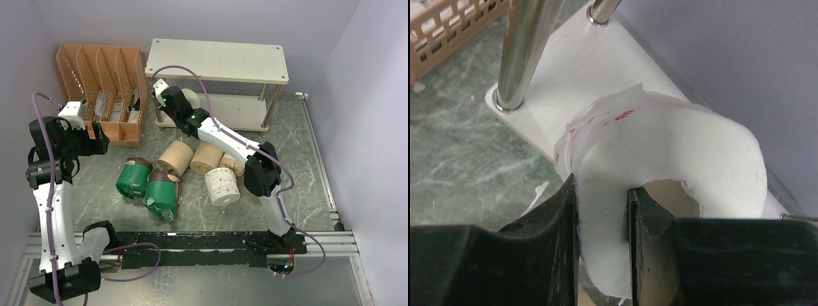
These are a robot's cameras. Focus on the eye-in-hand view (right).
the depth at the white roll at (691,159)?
I'd say 11.1 centimeters.

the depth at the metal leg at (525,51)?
I'd say 15.4 centimeters.

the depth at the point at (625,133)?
I'd say 10.3 centimeters.

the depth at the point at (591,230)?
I'd say 11.3 centimeters.

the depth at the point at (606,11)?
I'd say 29.9 centimeters.

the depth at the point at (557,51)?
I'd say 28.9 centimeters.

